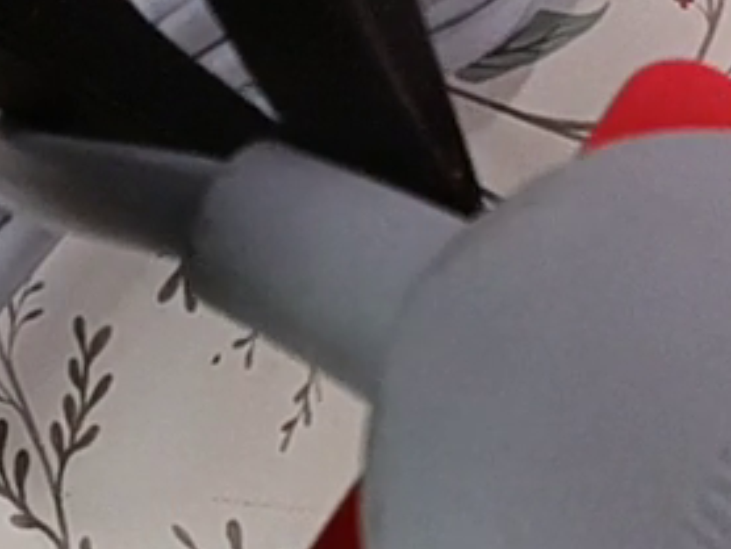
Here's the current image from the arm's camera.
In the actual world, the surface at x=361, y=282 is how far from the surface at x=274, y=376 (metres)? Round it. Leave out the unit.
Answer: 0.11
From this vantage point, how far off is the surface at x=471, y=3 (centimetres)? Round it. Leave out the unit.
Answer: 16
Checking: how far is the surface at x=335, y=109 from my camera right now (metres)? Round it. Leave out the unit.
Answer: 0.06
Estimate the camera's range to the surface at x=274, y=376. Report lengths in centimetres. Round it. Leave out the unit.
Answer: 15
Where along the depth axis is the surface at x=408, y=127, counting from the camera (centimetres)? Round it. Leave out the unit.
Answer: 6
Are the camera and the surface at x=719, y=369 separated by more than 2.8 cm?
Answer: yes
